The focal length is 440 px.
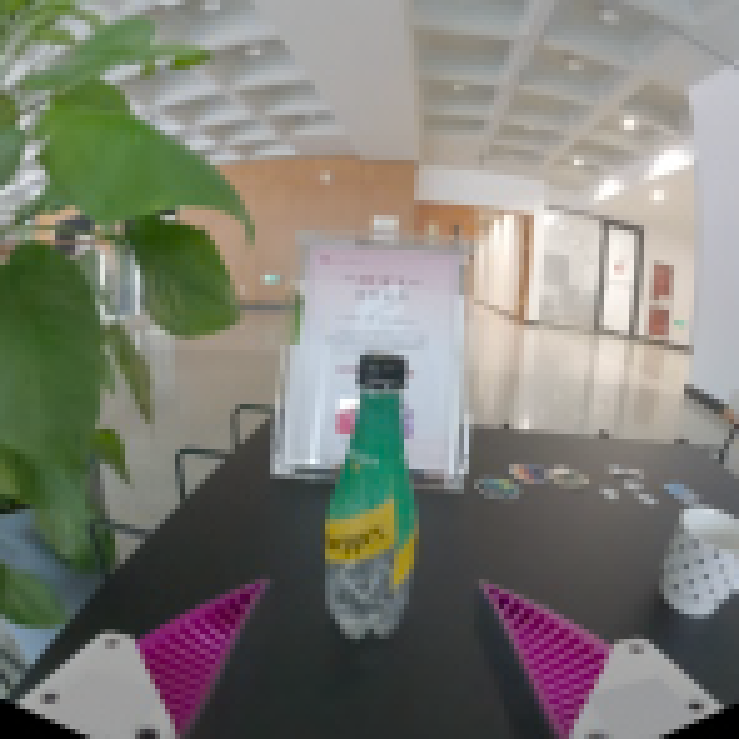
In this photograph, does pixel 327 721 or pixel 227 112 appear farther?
pixel 227 112

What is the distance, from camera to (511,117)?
4.74 metres

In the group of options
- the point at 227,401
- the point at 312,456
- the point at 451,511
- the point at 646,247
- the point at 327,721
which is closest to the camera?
the point at 327,721

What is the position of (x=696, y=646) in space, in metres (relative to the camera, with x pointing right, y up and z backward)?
(0.287, -0.228, -0.233)

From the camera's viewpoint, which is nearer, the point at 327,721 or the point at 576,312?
the point at 327,721

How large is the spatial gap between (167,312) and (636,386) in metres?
3.81

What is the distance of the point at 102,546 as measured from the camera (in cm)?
42.5

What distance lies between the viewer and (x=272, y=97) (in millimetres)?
4884

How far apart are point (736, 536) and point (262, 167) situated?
8368 millimetres

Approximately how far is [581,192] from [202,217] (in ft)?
22.94

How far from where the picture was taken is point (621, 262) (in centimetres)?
701.5

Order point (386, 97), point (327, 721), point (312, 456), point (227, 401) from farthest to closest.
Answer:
point (386, 97)
point (227, 401)
point (312, 456)
point (327, 721)

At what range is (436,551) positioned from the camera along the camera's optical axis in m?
0.40

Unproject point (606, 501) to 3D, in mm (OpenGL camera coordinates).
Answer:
(323, -171, -510)

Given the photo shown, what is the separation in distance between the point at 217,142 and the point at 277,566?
7257mm

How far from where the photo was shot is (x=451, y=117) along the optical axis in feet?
18.35

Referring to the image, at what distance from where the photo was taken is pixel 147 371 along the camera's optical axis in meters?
0.66

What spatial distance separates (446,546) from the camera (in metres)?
0.41

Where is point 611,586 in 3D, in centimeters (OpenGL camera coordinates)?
(23.6, -20.3, -33.6)

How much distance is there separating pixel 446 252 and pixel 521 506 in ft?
1.14

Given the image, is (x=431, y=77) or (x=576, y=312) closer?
(x=431, y=77)

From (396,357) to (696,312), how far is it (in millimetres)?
3937

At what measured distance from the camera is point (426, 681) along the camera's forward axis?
9.46 inches
